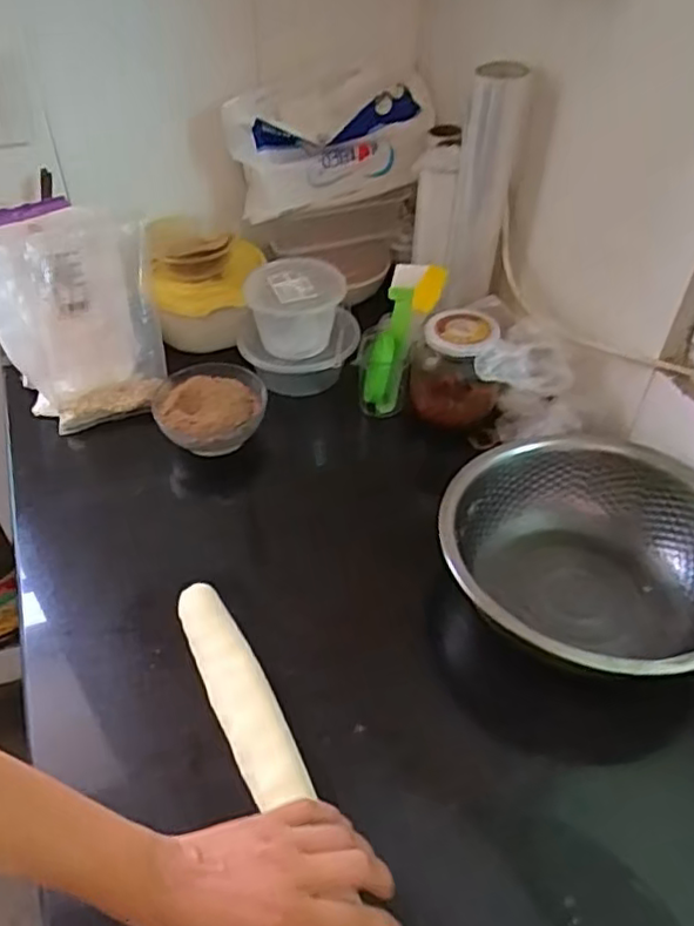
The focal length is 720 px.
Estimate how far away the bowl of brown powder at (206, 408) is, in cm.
77.2
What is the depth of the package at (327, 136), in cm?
81.6
